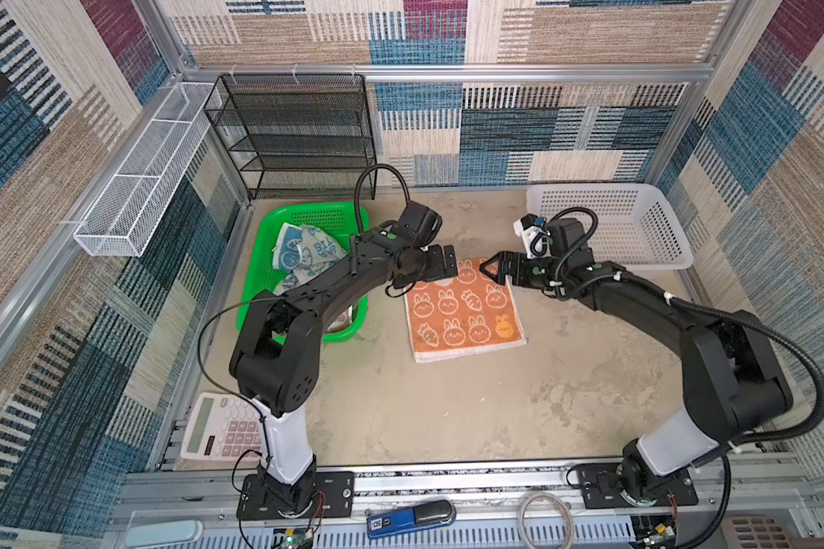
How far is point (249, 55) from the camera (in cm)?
93.6
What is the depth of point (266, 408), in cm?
52.2
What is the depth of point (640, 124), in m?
1.109
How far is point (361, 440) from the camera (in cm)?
80.9
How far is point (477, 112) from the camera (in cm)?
107.8
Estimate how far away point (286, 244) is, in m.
1.051
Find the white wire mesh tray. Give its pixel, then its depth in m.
(125, 219), 0.716 m
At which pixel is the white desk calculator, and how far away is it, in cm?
(220, 427), 80.6 cm
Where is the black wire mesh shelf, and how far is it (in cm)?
(284, 136), 111.4 cm
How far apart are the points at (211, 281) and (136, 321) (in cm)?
28.4
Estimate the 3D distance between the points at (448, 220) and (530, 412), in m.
0.529
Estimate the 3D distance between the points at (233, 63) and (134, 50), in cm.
18.8
